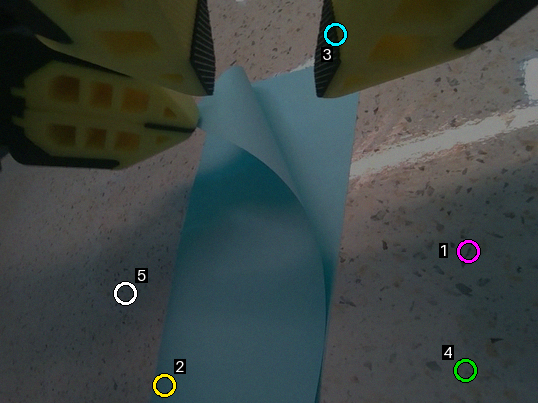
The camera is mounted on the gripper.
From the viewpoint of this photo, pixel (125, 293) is 20.9 cm away.
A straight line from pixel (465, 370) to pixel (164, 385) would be 13.9 cm long.
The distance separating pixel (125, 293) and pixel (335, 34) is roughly 19.8 cm.
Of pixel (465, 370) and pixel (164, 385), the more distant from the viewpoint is pixel (164, 385).
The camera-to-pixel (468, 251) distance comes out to 10.8 cm.
